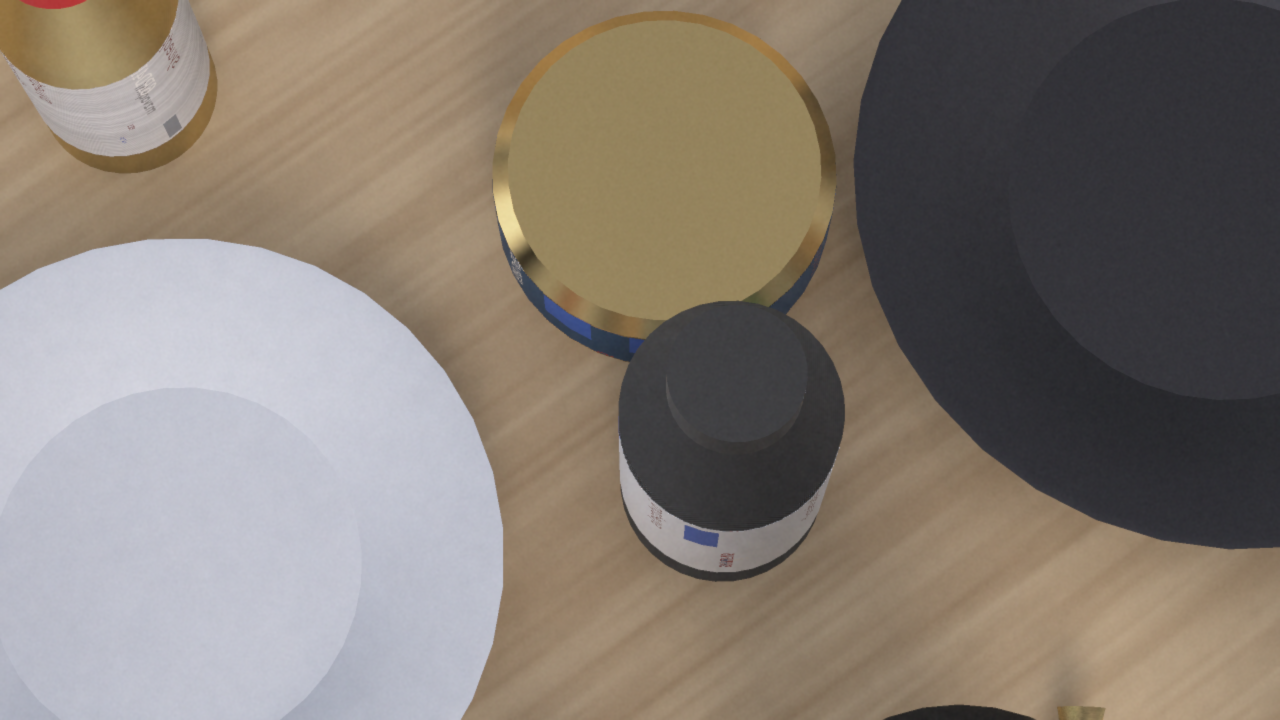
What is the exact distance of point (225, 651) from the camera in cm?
72.7

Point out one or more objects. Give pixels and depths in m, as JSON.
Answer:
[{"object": "can", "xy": [661, 177], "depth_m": 0.724}]

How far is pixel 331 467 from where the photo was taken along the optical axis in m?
0.738

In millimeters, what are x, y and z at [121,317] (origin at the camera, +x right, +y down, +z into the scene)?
(-130, -11, 739)

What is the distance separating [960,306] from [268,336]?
173mm

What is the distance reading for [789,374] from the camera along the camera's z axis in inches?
24.65

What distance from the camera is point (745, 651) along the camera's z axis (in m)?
0.731

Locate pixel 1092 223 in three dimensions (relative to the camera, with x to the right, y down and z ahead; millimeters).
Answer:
(115, -35, 753)

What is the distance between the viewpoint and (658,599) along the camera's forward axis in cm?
73.4

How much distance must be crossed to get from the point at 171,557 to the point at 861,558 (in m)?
0.172

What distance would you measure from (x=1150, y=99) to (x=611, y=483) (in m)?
0.171

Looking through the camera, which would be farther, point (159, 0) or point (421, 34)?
point (421, 34)

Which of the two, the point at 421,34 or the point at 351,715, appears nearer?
the point at 351,715

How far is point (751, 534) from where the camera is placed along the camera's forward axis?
673mm

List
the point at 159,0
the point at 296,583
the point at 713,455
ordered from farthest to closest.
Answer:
the point at 296,583 → the point at 159,0 → the point at 713,455

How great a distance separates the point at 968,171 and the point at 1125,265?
0.152 feet

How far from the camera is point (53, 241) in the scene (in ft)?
2.480

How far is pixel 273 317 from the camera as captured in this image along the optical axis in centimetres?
73.9
